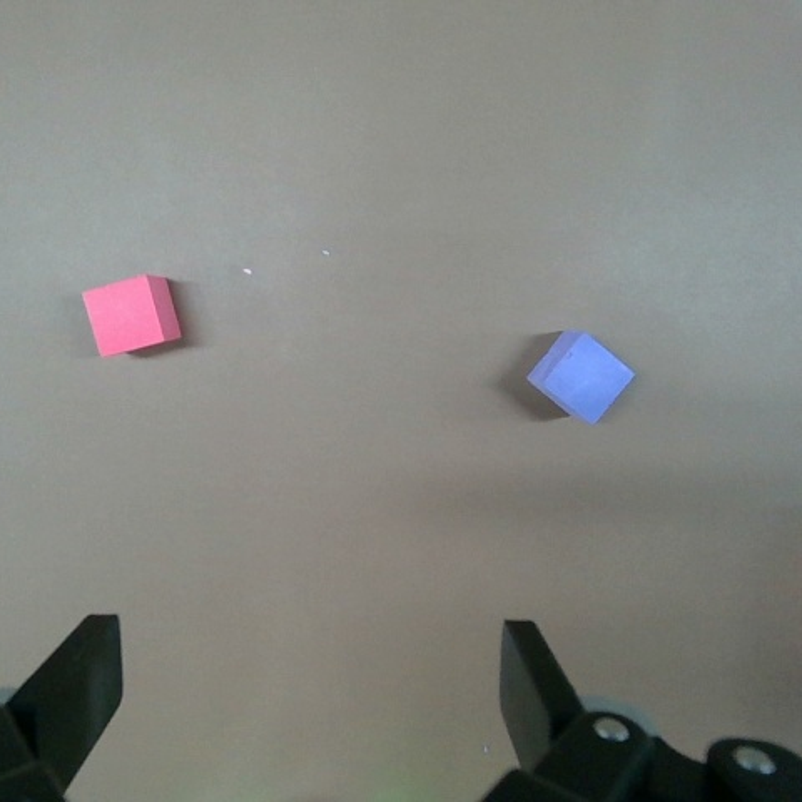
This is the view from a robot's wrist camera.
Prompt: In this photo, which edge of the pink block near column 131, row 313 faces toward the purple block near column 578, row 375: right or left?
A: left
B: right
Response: B

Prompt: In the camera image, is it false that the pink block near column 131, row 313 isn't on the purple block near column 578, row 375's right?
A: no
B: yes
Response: A

